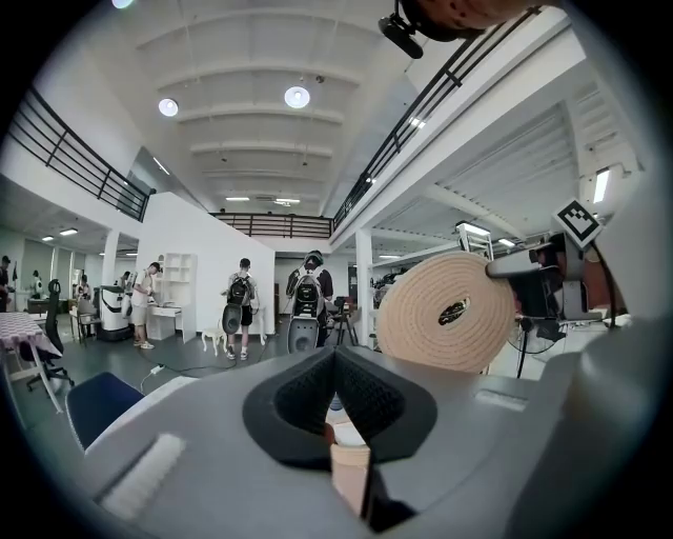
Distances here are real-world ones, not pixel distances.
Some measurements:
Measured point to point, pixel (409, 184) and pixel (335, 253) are 425 centimetres apart.
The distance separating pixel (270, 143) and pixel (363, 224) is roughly 496 centimetres.
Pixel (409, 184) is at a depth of 172 centimetres.
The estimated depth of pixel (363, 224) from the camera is 303 centimetres.
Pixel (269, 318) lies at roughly 336 centimetres from the camera.
